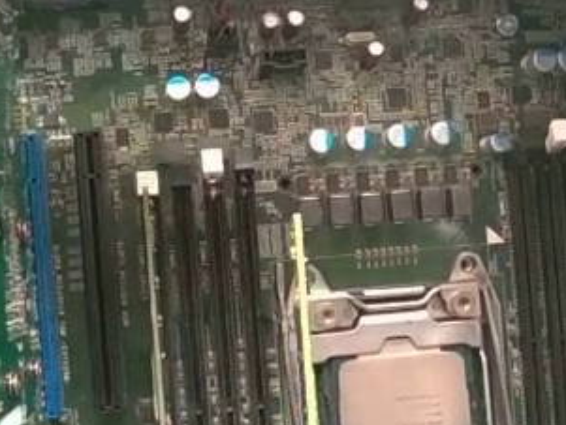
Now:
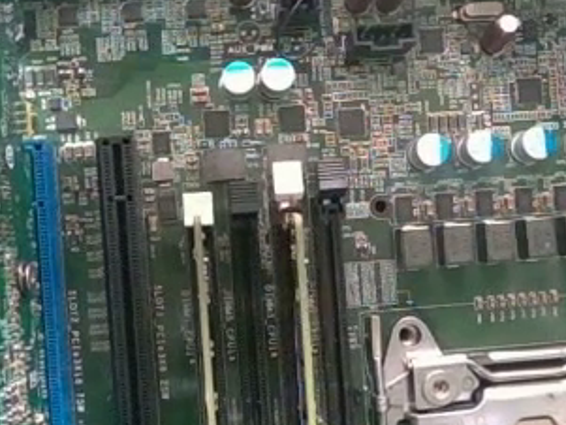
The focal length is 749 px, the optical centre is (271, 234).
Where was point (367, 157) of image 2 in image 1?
[275, 146]
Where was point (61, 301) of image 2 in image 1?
[48, 253]
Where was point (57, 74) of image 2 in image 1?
[44, 85]
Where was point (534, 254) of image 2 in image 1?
[398, 218]
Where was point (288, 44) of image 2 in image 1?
[217, 63]
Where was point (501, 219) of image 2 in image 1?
[374, 192]
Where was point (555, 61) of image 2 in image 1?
[416, 75]
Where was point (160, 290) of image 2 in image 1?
[121, 245]
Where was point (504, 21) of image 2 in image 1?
[373, 47]
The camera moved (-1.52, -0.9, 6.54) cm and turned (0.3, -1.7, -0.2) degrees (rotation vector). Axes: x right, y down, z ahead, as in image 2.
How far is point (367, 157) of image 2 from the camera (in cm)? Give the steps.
Match in image 1: (275, 146)
Lens distortion: small
Corrected for the turn = (275, 146) rotated by (-0.3, 1.7, 0.2) degrees = (298, 150)
Disparity in x = 298 − 367 = -69 px
Pixels from centre = 298 − 271 = 27 px
Depth = (focal length × move right − pixels from centre × move ahead) ÷ disparity = (749 × (-1.52) − 27 × 6.54) ÷ (-69) = (-1138.48 − 176.58) ÷ (-69) = -1315.06 ÷ (-69) = 19.1 cm
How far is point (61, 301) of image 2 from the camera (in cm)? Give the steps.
Match in image 1: (48, 253)
Lens distortion: small
Corrected for the turn = (48, 253) rotated by (-0.3, 1.7, 0.2) degrees = (72, 256)
Disparity in y = 256 − 301 = -45 px
Pixels from centre = 256 − 234 = 22 px
Depth = (focal length × move down − pixels from centre × move ahead) ÷ disparity = (749 × (-0.9) − 22 × 6.54) ÷ (-45) = (-674.1 − 143.88) ÷ (-45) = -817.98 ÷ (-45) = 18.2 cm
